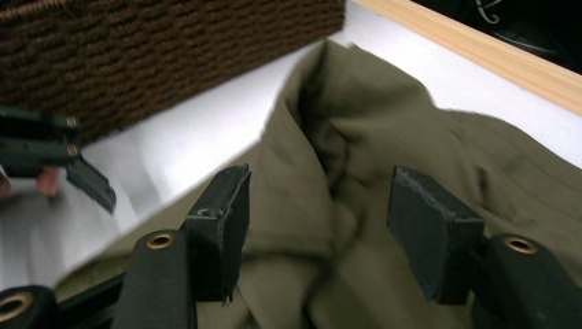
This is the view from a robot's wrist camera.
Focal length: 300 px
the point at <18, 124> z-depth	189 mm.
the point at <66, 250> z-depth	229 mm.
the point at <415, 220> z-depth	85 mm.
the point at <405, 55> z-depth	341 mm.
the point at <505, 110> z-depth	278 mm.
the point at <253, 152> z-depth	256 mm.
